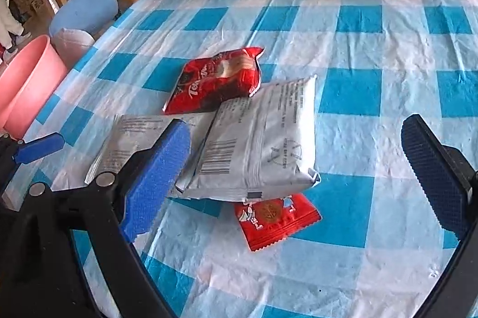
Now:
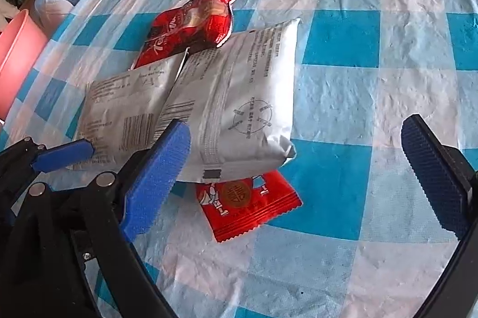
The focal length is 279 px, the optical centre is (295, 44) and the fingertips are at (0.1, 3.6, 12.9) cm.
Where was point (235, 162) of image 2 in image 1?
[273, 186]
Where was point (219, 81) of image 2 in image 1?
[256, 125]
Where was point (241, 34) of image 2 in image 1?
[268, 86]
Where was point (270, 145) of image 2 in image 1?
[302, 173]
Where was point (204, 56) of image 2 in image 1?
[238, 103]
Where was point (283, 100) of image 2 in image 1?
[308, 140]
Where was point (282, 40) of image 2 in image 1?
[304, 94]
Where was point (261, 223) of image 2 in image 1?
[288, 235]
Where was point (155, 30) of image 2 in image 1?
[186, 75]
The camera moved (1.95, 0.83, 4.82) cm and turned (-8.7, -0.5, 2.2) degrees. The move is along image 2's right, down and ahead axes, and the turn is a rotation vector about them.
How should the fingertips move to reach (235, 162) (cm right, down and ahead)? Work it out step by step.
In image 1: (273, 186)
Lens distortion: too large to triangulate
Depth by eye ~ 11.9 cm
Right of the camera ~ -2.8 cm
Down from the camera ~ 5.5 cm
Offset = (right, down, depth) - fingertips = (-2.8, 5.5, 11.9) - (0.1, 3.6, 12.9) = (-2.9, 1.9, -1.0) cm
Between the fingers? maybe
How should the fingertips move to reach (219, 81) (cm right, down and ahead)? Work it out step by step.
In image 1: (256, 125)
Lens distortion: small
Corrected for the turn = (256, 125) rotated by (8.7, 0.5, -2.2) degrees = (262, 82)
Parallax in x = 262 - 219 = 43 px
Pixels from centre = 262 - 295 = -33 px
Depth = (focal length * move right - pixels from centre * move ahead) / parallax = (279 * 1.95 - (-33) * 4.82) / 43 = (544.05 - (-159.06)) / 43 = 703.11 / 43 = 16.4 cm
Right of the camera ~ -4.6 cm
Down from the camera ~ 2.3 cm
Offset = (right, down, depth) - fingertips = (-4.6, 2.3, 16.4) - (0.1, 3.6, 12.9) = (-4.7, -1.3, 3.5) cm
Between the fingers? no
